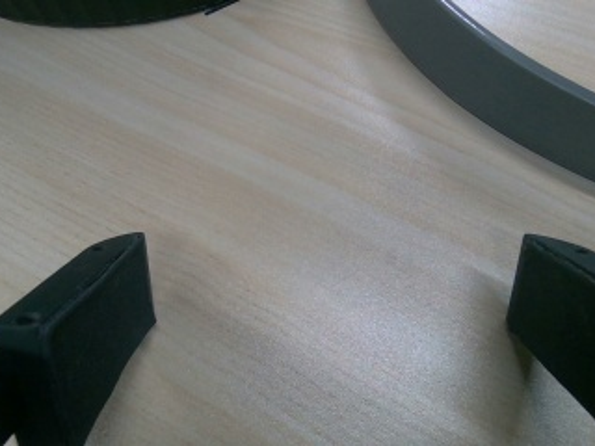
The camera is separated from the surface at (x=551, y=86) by 10.6 cm.
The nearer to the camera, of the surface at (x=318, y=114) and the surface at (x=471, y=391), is the surface at (x=471, y=391).
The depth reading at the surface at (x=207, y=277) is 10.7 cm.
